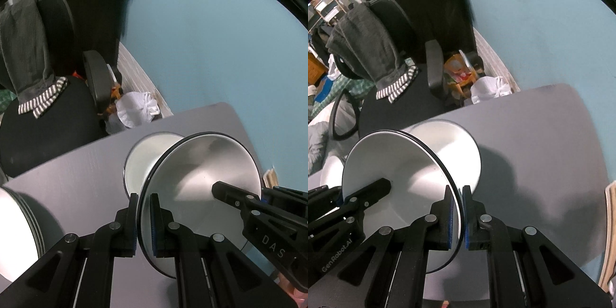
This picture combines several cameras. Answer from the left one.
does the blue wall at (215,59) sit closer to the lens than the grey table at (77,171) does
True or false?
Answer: False.
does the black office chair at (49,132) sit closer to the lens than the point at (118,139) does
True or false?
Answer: False.
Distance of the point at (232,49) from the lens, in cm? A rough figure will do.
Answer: 26 centimetres.
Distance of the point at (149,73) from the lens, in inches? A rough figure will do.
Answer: 25 inches.
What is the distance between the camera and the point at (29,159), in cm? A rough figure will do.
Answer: 37 centimetres.
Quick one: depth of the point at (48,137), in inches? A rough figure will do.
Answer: 16 inches.
